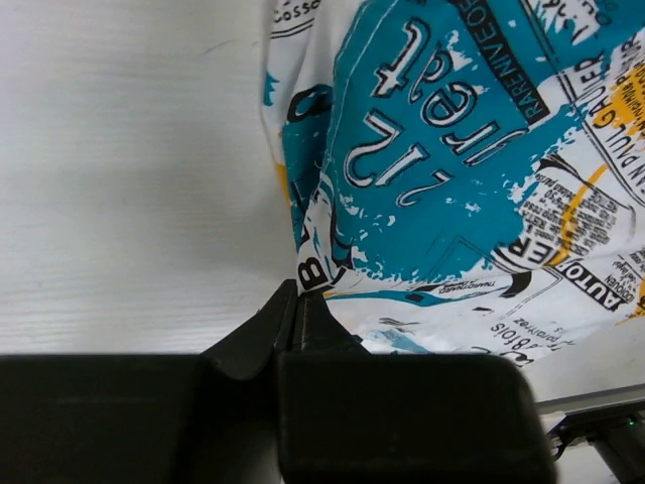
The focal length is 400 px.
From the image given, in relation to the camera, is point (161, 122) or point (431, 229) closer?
point (161, 122)

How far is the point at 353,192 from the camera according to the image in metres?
0.138

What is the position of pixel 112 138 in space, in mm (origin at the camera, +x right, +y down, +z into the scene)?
(-67, -35, 130)

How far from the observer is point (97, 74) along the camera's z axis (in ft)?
0.381

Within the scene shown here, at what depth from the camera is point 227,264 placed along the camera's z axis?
17.8 cm

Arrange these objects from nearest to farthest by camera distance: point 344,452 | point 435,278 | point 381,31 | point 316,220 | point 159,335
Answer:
point 344,452, point 381,31, point 316,220, point 435,278, point 159,335

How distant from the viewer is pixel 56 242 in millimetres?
151

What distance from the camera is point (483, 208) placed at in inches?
6.01

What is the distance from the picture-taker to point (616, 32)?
0.124m

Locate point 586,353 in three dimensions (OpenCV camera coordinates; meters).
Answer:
(0.235, 0.093, 0.339)

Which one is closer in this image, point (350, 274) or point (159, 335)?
point (350, 274)

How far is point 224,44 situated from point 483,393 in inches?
4.73

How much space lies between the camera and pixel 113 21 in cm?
10.8

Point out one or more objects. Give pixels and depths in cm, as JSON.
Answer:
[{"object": "shorts", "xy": [454, 151], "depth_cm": 13.7}]

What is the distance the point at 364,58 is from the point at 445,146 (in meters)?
0.041

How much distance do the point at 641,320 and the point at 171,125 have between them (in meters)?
0.381

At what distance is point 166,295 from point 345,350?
0.126 meters

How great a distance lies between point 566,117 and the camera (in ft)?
0.455
